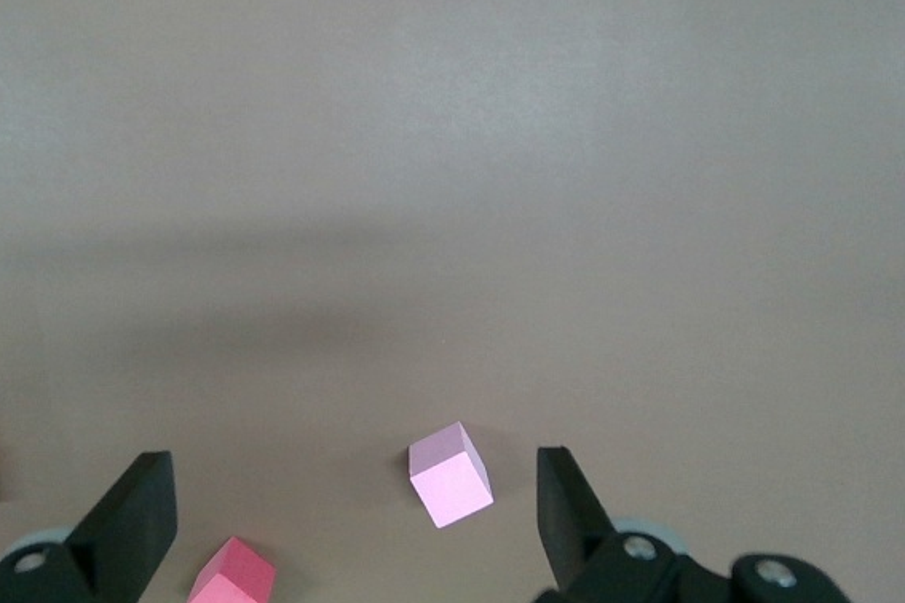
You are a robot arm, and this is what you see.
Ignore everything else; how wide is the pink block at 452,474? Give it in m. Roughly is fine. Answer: 0.07
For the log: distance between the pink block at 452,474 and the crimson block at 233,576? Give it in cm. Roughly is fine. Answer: 24
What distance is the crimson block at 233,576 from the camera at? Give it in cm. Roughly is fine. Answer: 61
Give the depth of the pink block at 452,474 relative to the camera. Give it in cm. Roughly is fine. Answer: 58
